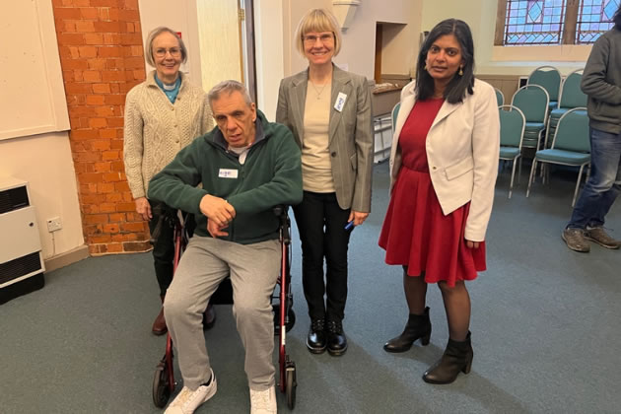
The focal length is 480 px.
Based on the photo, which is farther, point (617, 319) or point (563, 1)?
point (563, 1)

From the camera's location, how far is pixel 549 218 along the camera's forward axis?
420 centimetres

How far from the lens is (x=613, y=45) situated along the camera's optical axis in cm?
305

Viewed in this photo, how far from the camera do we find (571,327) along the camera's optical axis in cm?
256

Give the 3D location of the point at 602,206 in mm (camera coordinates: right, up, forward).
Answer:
(2172, 4, 3574)

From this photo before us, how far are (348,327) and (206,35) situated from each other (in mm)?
3492

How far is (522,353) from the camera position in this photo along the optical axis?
2.35 metres

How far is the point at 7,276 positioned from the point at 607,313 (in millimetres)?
3458

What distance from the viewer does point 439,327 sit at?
101 inches

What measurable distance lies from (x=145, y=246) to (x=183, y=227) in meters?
1.53

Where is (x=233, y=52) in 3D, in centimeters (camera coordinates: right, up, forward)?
(-78, 155, 483)

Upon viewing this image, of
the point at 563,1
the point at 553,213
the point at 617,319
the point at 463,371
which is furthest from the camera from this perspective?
the point at 563,1

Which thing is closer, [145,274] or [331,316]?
[331,316]

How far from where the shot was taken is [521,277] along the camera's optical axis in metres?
3.14

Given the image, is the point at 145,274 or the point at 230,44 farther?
the point at 230,44

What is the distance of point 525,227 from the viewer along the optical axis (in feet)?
13.1

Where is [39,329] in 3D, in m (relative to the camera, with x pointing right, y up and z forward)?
(-1.45, -0.66, 2.57)

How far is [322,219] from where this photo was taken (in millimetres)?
2209

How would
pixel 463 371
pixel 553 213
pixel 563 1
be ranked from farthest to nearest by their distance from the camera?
pixel 563 1, pixel 553 213, pixel 463 371

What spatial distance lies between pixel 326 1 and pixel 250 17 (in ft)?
2.93

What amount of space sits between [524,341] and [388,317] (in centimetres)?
70

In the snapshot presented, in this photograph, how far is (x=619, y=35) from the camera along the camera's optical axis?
9.95 ft

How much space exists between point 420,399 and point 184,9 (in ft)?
9.63
